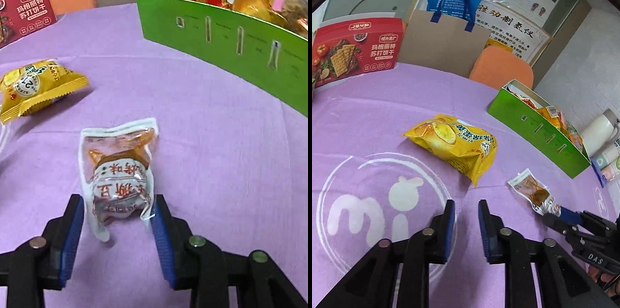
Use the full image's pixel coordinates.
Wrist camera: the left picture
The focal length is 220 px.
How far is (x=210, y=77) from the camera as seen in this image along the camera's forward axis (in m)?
0.21

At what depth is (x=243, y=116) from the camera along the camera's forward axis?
17.3 cm

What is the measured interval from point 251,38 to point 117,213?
0.18 m

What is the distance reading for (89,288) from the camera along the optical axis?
106 mm

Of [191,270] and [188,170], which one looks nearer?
[191,270]

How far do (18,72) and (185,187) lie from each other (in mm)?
195

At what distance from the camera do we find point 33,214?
0.14m

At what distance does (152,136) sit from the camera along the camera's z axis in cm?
16.7

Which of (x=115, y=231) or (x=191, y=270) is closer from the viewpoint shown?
(x=191, y=270)

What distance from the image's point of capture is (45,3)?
0.35 m

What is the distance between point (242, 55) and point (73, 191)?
0.19m

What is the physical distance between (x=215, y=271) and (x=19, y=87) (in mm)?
209

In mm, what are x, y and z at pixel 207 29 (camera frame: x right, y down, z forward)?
(59, -124, 190)

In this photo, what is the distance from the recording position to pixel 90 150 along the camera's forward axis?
161 mm

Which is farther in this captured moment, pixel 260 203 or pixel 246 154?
pixel 246 154

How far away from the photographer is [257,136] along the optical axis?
0.525 ft

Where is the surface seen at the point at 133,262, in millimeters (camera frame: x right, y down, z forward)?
(-9, 63, 115)
